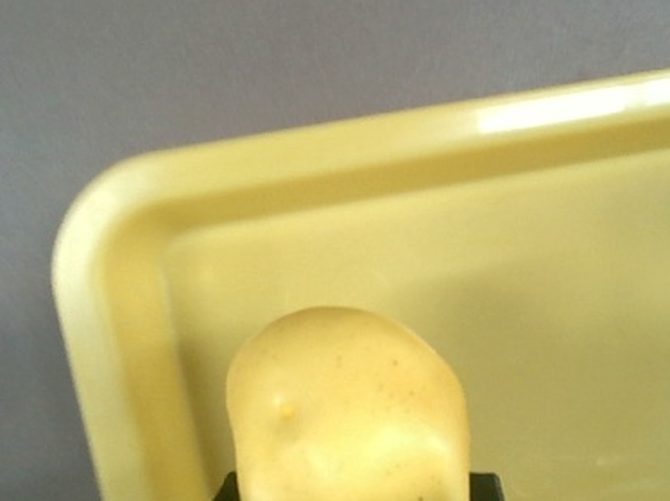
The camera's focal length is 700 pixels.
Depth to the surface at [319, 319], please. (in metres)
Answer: Around 0.150 metres.
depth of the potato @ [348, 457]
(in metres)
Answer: The camera is 0.133 metres from the potato @ [348, 457].
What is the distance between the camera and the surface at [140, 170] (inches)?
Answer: Maybe 8.7 inches.
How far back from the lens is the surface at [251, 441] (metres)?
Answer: Roughly 0.140 metres.
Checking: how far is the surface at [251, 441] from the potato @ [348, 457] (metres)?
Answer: Estimated: 0.020 metres.
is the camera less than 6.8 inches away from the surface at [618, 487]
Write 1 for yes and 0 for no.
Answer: 0
